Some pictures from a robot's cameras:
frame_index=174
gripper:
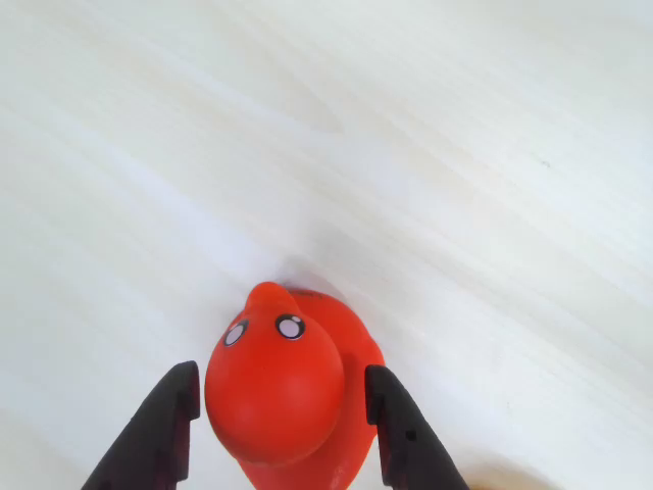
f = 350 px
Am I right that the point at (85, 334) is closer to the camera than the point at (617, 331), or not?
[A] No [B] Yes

A

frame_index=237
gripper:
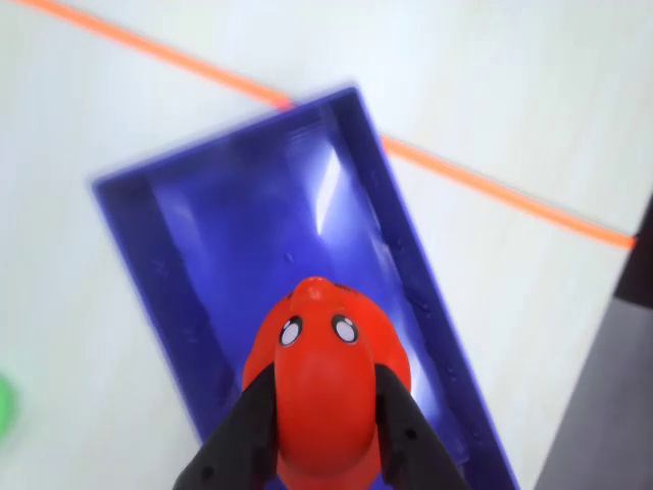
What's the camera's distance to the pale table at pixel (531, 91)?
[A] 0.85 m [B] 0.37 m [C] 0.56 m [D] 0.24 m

D

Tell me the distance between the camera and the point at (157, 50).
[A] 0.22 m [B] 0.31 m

A

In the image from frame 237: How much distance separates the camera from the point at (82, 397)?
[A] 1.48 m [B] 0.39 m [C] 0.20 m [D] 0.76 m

C

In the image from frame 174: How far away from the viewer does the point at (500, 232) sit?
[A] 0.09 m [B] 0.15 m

B

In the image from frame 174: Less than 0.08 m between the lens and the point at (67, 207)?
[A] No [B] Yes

A

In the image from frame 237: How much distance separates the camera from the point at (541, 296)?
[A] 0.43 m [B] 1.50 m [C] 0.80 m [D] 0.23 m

D

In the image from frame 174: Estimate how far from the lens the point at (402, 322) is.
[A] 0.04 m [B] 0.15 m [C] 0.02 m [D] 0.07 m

B

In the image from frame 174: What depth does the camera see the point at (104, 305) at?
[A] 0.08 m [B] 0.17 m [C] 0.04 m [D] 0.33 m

B

